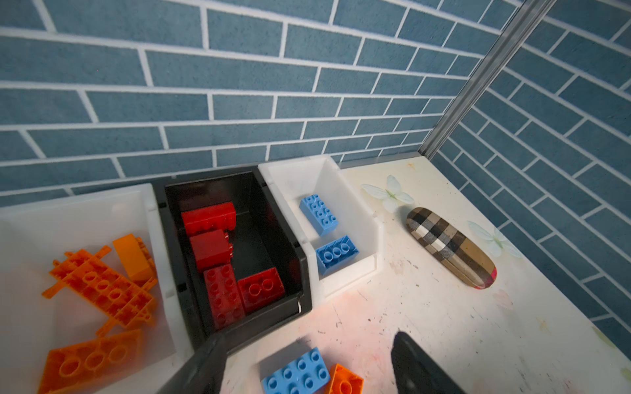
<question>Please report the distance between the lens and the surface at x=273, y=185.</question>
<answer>About 11.1 in.</answer>
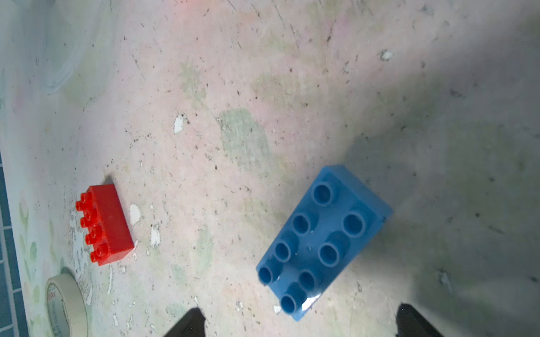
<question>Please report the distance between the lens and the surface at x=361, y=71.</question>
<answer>About 4.2 in.</answer>
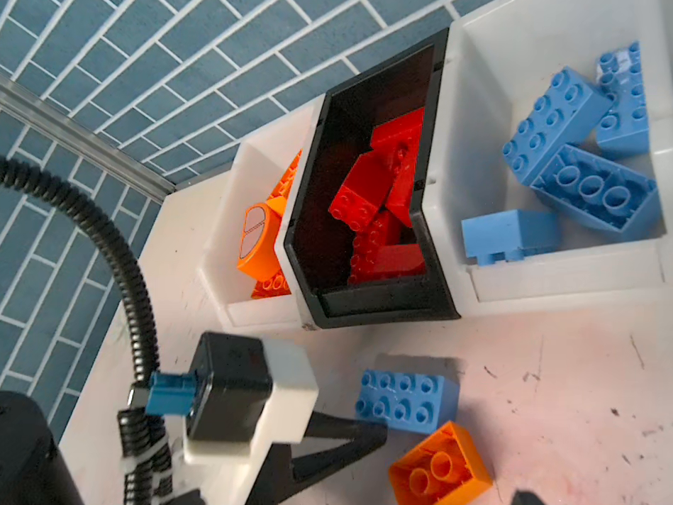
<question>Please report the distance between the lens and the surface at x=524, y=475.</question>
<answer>About 9.9 in.</answer>
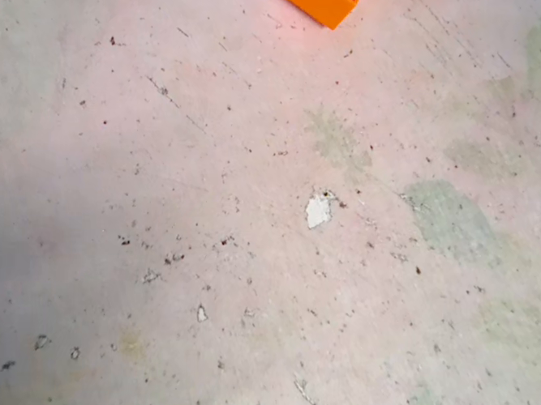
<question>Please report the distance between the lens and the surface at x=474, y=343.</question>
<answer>About 9.1 in.</answer>
